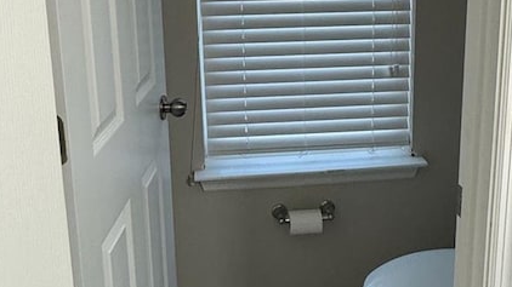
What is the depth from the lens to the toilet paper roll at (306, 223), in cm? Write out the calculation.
Edges: (289, 222), (323, 222)
True size across the view ≈ 11.1 cm
Size in pixels = 323 - 289 = 34 px
Focal length ≈ 670 px
Distance = focal length · true size / size in pixels = 670 · 11.1 / 34 = 218.7 cm
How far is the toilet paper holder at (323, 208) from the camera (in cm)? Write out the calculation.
Edges: (272, 216), (335, 210)
True size across the view ≈ 21.2 cm
Size in pixels = √((335 - 272)² + (216 - 210)²) = 63 px
Distance = focal length · true size / size in pixels = 670 · 21.2 / 63 = 225.5 cm
